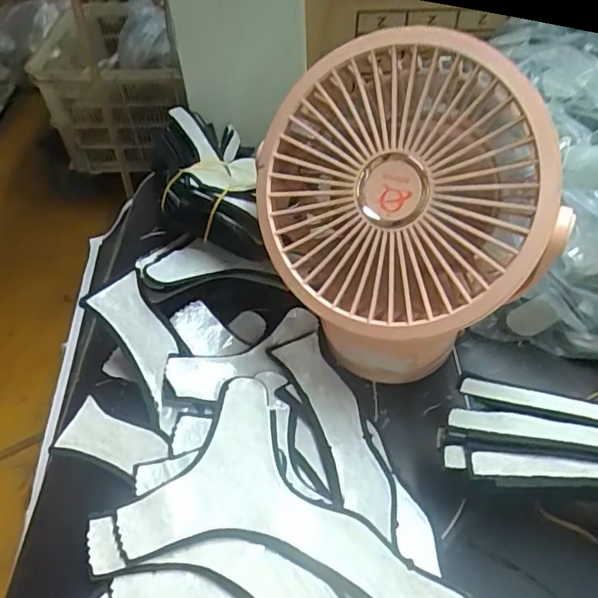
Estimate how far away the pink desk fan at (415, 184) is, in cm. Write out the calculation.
Edge pixels: (291, 291), (529, 79)
Real span: about 15.5 cm
Apparent span = sqrt((529 - 291)^2 + (291 - 79)^2) = 319 px
Focal length: about 540 px
Distance from the camera = focal length * real span / apparent span = 540 * 15.5 / 319 = 26.2 cm
